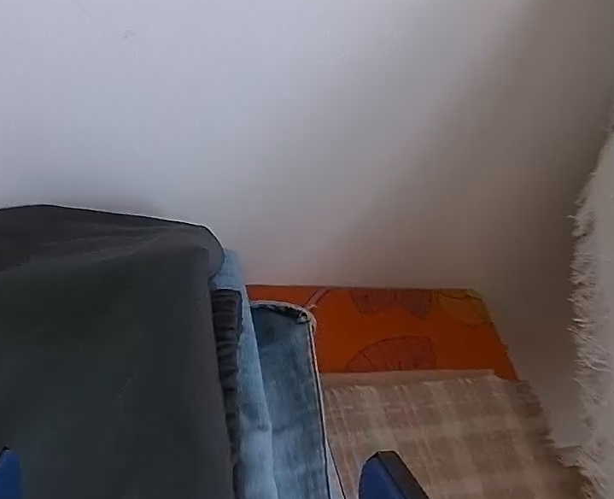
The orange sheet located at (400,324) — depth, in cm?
38.6 centimetres
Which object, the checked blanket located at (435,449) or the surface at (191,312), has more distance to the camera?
the checked blanket located at (435,449)
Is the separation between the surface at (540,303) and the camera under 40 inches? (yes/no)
yes
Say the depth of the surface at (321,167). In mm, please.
331 millimetres
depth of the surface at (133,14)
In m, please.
0.246 metres
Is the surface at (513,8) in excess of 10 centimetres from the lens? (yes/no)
yes
